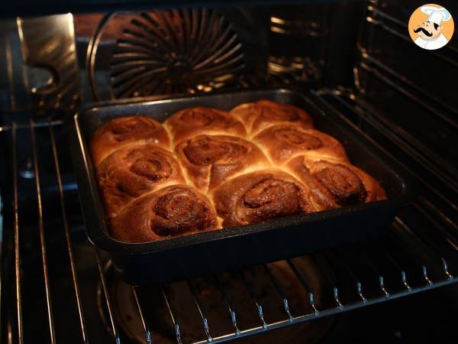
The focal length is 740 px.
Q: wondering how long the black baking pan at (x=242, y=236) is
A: about 269 millimetres
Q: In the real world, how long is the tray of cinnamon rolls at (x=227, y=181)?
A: about 293 millimetres
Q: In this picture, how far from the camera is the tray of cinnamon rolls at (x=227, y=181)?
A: about 667 millimetres
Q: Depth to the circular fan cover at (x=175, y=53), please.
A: about 769 millimetres
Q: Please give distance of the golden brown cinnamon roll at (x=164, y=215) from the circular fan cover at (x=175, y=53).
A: about 221 millimetres
